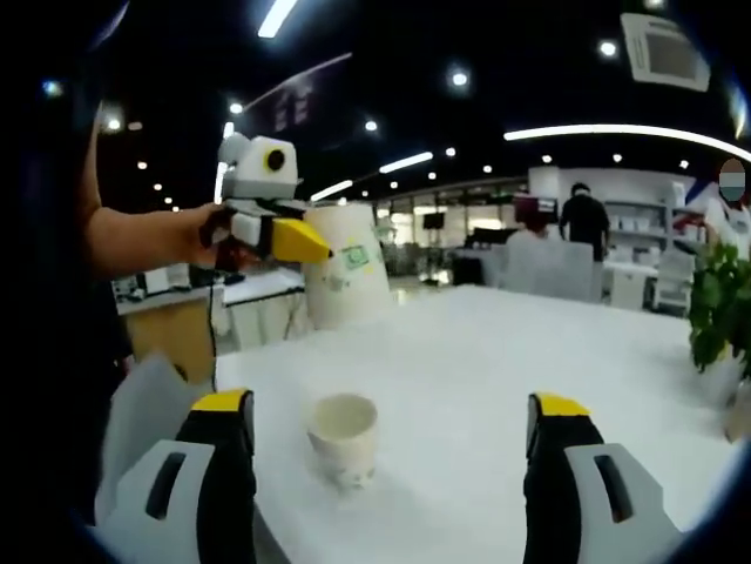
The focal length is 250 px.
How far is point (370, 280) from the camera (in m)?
0.167
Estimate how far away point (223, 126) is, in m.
2.409
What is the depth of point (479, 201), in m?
5.210
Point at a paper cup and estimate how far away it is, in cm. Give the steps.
Location: (347, 290)
Endpoints: (326, 207), (354, 320)
Span in pixels = sqrt((354 - 326)**2 + (320 - 207)**2) = 116 px
Physical span ~ 7.8 cm
Depth = focal length * physical span / span in pixels = 250 * 7.8 / 116 = 16.8 cm
